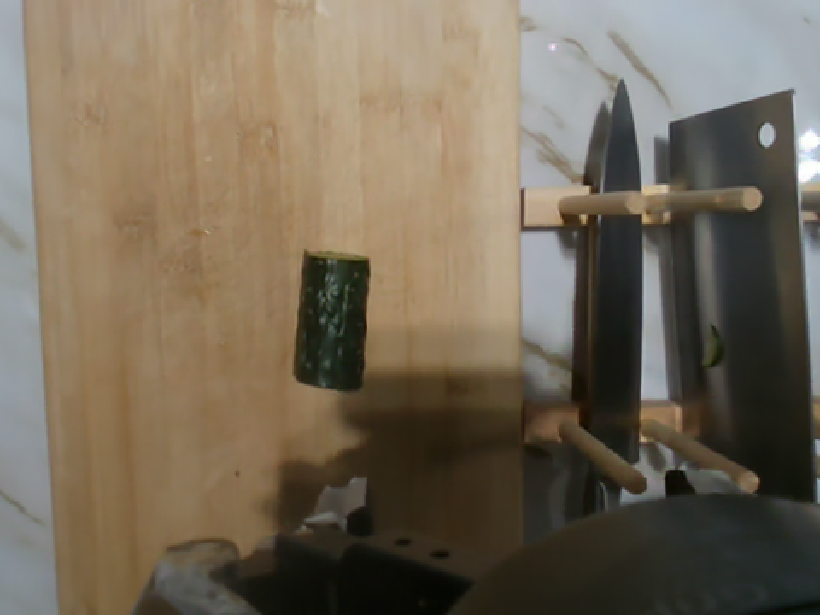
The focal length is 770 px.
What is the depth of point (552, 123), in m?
0.398
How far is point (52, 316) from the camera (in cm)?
37.5
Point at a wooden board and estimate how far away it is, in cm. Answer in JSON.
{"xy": [267, 128], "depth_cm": 37.3}
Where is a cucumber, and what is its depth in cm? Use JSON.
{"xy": [330, 333], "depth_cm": 35.0}
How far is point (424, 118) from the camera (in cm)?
37.5
